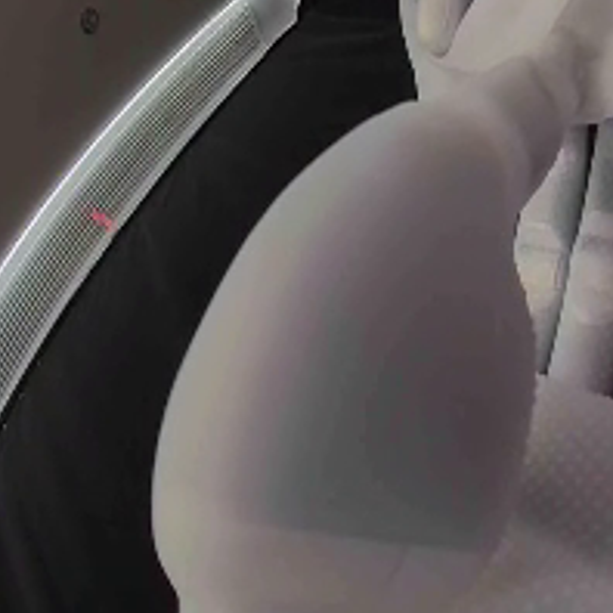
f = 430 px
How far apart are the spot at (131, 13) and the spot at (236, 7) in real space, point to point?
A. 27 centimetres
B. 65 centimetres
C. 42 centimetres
C
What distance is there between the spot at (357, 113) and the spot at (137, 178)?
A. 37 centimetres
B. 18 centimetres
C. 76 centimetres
C
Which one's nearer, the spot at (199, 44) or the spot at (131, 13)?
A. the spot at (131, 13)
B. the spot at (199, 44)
A
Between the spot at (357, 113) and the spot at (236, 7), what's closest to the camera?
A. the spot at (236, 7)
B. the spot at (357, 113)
B
